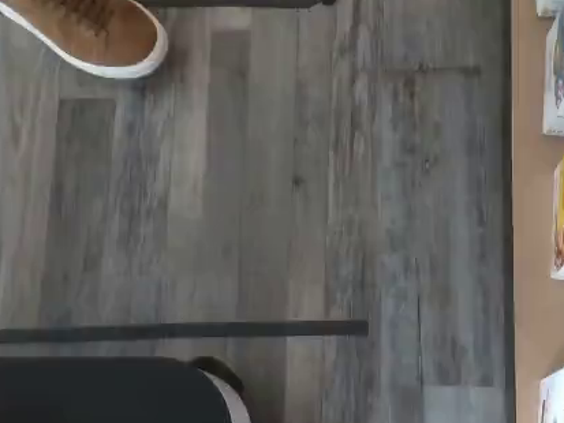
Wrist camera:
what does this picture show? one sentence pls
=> A top-down view of a grey wood-look floor with a brown shoe, some dark objects at the edges, and a tan surface holding small colorful items on the right.
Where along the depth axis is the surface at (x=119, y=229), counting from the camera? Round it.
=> 110 centimeters
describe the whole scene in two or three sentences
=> The camera looks down at a grey wood-plank floor, with a brown shoe with a white sole at the top left. A tan surface with several colorful white-edged items runs along the right edge. A thin dark bar and a dark rounded object are at the bottom left, and part of another dark object shows at the top.
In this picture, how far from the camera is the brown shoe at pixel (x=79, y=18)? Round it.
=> 109 centimeters
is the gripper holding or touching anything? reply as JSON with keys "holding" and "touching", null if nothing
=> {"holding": null, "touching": null}
